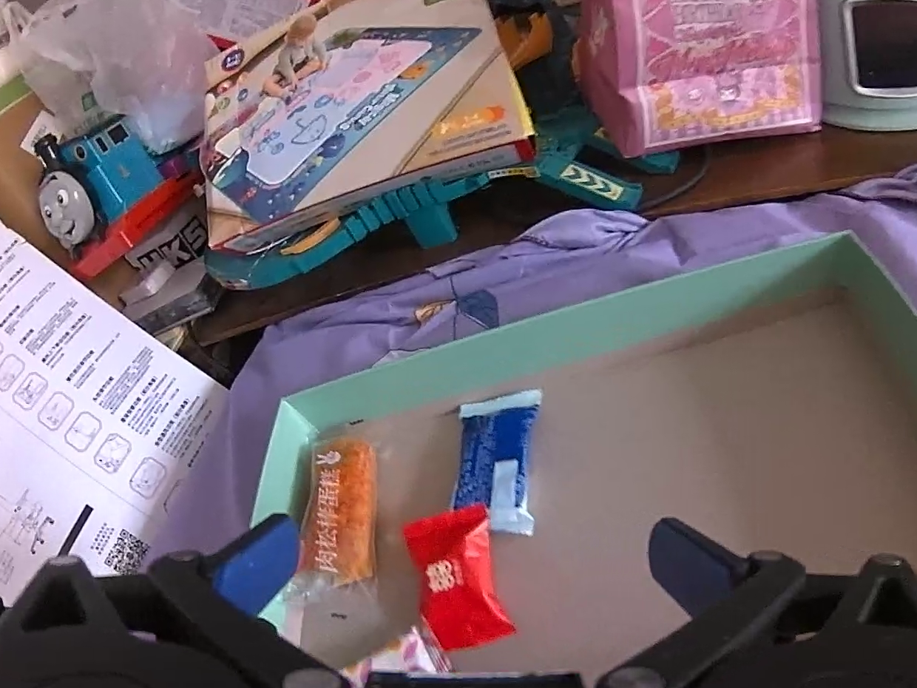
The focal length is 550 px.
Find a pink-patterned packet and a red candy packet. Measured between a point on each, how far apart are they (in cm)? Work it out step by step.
Pink-patterned packet: pixel (404, 652), depth ≈ 25.8 cm
Red candy packet: pixel (457, 578), depth ≈ 26.4 cm
Gap across the image ≈ 4.9 cm
Depth gap = 26.4 - 25.8 = 0.6 cm
Distance = sqrt(gap across the image^2 + depth gap^2) = sqrt(4.9^2 + 0.6^2) = 4.9 cm
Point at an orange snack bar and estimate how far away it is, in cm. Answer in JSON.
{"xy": [341, 508], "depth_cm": 31.0}
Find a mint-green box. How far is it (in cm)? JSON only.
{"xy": [555, 327], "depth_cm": 31.8}
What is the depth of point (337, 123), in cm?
43.7
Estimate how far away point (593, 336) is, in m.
0.321
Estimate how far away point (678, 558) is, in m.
0.107
